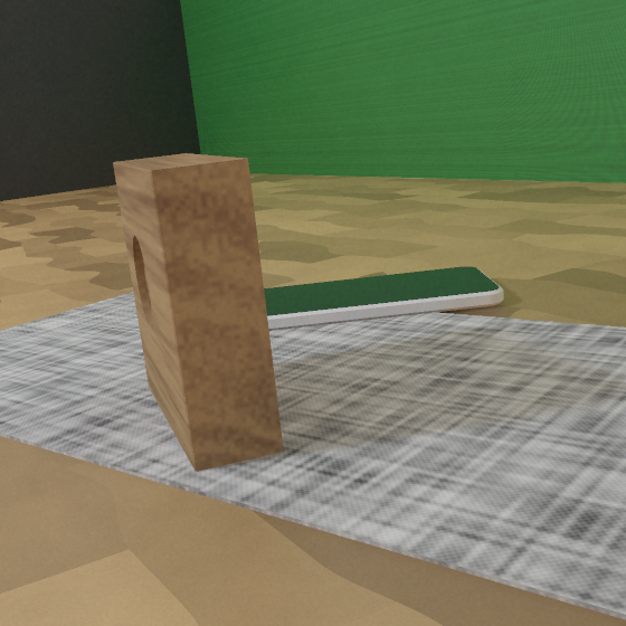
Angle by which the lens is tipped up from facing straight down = 76 degrees
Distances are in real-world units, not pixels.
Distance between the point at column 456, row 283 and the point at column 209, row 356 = 235 mm
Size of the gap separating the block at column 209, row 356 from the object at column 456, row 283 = 66 mm
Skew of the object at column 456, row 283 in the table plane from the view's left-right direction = 2 degrees
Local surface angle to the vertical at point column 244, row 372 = 0 degrees
